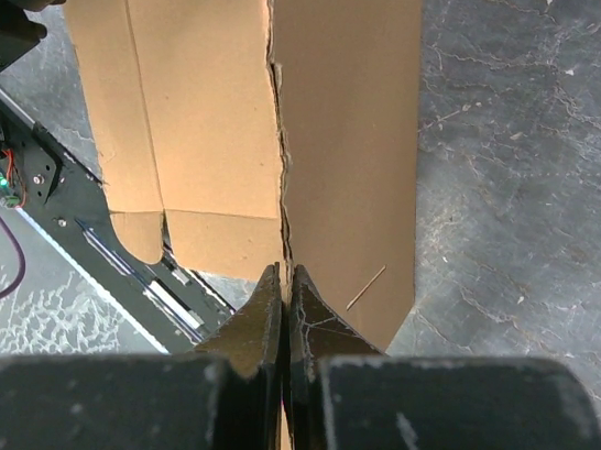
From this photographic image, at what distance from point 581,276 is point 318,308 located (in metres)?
0.266

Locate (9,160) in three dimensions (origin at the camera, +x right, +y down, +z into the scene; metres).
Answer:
(-0.329, -0.073, 0.475)

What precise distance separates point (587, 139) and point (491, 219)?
75 millimetres

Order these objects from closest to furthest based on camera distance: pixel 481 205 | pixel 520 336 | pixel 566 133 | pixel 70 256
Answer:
pixel 566 133, pixel 481 205, pixel 520 336, pixel 70 256

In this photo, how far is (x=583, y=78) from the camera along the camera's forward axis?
0.254 m

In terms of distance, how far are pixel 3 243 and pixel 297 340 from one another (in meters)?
0.608

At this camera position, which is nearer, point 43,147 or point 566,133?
point 566,133

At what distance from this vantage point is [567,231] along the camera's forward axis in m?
0.285

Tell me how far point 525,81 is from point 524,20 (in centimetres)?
3.5

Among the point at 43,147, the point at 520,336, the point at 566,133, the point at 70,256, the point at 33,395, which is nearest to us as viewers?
the point at 33,395

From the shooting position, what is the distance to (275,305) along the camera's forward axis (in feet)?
0.344

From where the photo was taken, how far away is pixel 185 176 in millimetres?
329

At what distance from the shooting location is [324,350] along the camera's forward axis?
7.8 cm

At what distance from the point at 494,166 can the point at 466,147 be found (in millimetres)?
23

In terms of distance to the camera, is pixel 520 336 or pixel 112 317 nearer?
pixel 520 336

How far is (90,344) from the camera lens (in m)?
0.549

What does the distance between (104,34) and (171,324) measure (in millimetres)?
299

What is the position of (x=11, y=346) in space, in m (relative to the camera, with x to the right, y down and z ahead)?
(-0.436, 0.183, 0.634)

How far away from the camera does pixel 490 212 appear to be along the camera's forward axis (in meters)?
0.301

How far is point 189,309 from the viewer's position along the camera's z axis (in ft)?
1.493

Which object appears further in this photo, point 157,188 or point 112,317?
point 112,317

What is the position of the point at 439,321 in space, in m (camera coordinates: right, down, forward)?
(0.111, 0.077, 0.344)

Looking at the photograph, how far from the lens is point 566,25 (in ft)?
0.817
